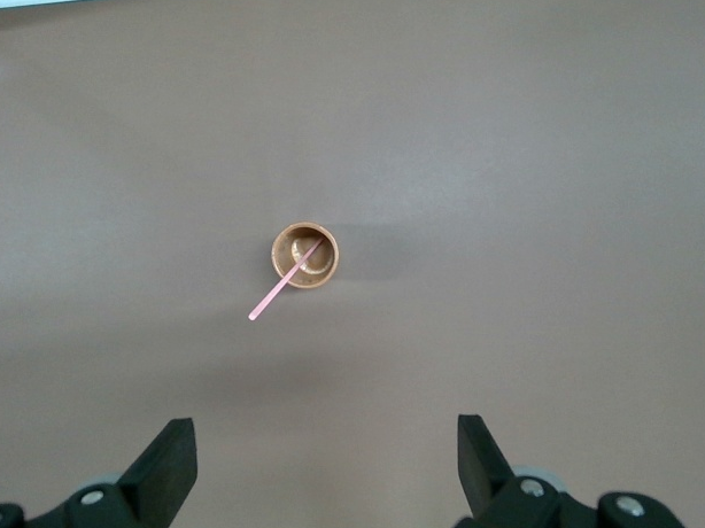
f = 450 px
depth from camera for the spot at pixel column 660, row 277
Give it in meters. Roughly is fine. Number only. 0.65
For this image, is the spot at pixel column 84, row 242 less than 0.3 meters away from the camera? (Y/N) N
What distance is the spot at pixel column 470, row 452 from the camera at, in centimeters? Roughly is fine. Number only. 14
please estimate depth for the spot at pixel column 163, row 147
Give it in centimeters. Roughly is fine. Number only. 65
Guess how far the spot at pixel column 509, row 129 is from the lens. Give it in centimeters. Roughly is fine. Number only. 64
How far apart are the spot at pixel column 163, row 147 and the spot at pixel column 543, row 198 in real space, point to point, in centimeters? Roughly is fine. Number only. 56
